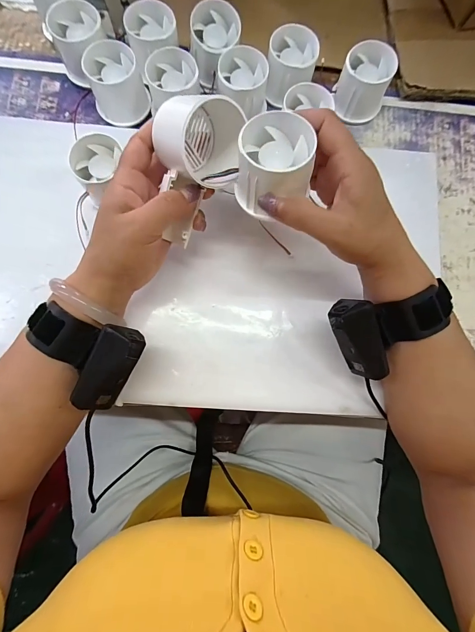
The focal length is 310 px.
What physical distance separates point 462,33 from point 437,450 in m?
0.467

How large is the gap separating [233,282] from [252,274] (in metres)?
0.022

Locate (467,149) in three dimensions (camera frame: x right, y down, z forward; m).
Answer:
(0.263, -0.191, 0.360)

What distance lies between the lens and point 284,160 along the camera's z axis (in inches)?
8.63

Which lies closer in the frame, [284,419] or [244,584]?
[244,584]

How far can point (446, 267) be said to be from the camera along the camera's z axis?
13.31 inches

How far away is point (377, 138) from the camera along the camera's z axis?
35.7 cm

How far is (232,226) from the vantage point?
0.332 metres

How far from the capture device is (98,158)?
300 mm

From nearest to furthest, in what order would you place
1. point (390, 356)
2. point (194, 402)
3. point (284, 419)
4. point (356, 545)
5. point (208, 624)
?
1. point (208, 624)
2. point (356, 545)
3. point (390, 356)
4. point (194, 402)
5. point (284, 419)

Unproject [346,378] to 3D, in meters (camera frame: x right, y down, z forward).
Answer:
(0.108, 0.062, 0.311)

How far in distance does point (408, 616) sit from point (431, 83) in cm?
48.4

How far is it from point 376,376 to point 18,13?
556mm

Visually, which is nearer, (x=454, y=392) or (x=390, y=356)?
(x=454, y=392)

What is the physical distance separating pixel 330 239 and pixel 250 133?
3.69 inches

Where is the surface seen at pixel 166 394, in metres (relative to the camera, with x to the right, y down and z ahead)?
(-0.068, 0.075, 0.299)

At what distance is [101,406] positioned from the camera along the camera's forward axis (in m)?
0.252

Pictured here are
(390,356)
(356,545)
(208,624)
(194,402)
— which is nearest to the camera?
(208,624)

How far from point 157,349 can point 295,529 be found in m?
0.188

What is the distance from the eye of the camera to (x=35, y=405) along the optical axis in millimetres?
245

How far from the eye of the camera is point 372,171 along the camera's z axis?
0.224 metres

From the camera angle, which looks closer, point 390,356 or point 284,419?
point 390,356

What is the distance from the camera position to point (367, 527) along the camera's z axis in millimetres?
423
